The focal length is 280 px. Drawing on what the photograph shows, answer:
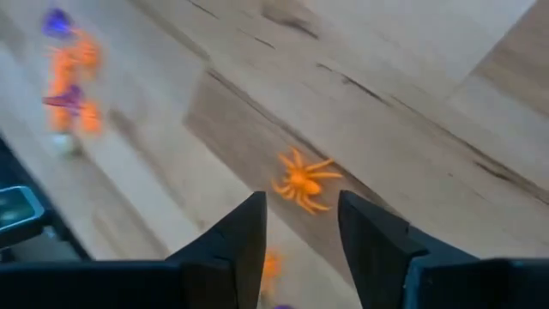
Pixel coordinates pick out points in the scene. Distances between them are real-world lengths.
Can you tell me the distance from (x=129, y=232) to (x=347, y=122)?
192mm

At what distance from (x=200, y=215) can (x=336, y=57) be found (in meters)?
0.122

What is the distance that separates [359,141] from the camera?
0.117 meters

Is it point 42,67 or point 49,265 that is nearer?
point 49,265

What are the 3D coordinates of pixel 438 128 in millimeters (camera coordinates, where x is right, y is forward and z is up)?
(58, 102, 10)

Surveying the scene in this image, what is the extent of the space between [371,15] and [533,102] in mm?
61

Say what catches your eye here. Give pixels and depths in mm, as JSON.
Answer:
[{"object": "single orange spider", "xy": [302, 182], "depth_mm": 131}]

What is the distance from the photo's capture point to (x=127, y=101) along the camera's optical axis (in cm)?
18.6

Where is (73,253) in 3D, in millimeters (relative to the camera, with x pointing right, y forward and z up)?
(-204, 272, -98)

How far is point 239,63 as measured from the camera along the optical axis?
138 millimetres

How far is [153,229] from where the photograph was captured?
20.1cm

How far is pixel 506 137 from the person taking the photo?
0.093 meters

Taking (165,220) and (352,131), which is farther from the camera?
(165,220)

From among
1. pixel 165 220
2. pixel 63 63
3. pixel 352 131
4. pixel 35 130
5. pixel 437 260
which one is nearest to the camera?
pixel 437 260

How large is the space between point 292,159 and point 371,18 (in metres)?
0.067

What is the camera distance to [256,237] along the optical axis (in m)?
0.083

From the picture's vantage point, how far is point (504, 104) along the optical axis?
0.091m

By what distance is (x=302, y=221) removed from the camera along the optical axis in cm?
13.8
